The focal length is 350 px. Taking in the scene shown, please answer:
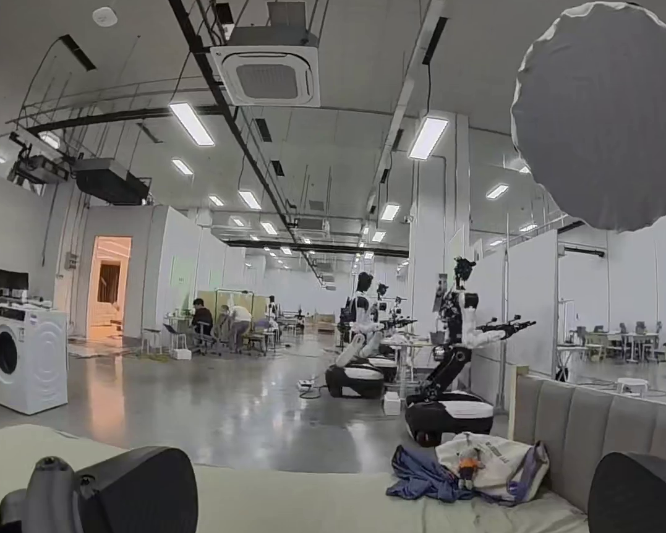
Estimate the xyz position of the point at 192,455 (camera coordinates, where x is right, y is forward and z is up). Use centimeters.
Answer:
(-103.0, 212.5, -127.9)

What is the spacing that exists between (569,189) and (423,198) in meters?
5.662

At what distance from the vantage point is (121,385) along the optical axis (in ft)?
12.119

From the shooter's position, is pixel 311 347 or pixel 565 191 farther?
pixel 311 347

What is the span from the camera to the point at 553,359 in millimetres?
2380

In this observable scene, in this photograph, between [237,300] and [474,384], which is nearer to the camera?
[474,384]

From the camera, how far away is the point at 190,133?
15.465ft

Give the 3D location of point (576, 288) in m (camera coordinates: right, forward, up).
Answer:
(5.976, 7.238, -0.497)

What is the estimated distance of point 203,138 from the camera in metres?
4.862

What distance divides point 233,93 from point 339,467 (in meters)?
3.742

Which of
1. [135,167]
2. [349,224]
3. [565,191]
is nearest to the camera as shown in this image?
[565,191]

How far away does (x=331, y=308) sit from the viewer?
8.019 metres

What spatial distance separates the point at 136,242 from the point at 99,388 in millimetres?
4118

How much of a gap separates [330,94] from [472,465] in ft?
22.446

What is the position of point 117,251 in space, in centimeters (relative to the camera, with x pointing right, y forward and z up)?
(-468.7, 679.3, 36.8)

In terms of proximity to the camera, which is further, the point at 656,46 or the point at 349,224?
the point at 349,224

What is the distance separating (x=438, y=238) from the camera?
639.5 centimetres

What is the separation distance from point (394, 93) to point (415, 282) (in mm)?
3619

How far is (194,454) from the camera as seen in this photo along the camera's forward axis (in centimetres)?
215.9

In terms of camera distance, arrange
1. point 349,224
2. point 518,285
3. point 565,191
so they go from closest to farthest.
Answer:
point 565,191, point 518,285, point 349,224

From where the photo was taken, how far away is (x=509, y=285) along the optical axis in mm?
3319

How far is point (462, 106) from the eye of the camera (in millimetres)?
6140

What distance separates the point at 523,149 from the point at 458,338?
179.0 centimetres
